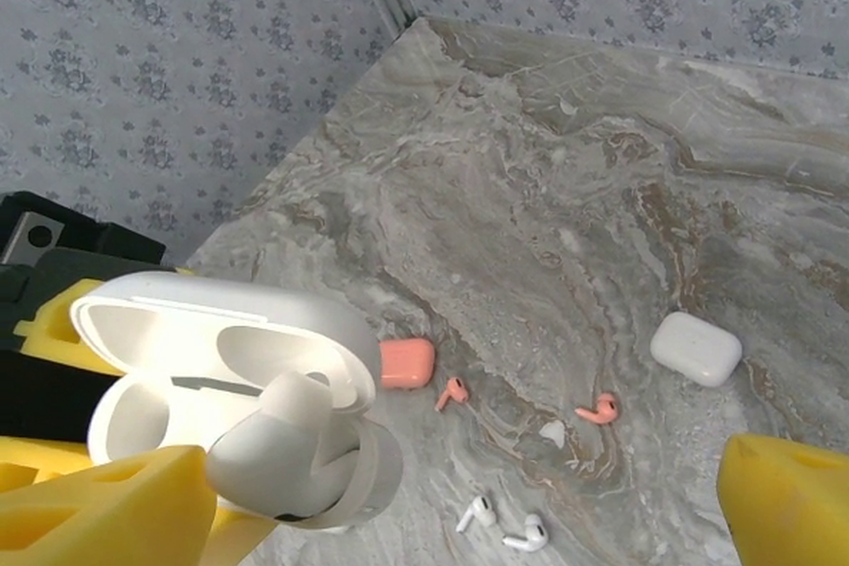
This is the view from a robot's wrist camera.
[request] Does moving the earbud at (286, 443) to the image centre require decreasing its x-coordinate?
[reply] no
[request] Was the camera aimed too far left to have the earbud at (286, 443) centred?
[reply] no
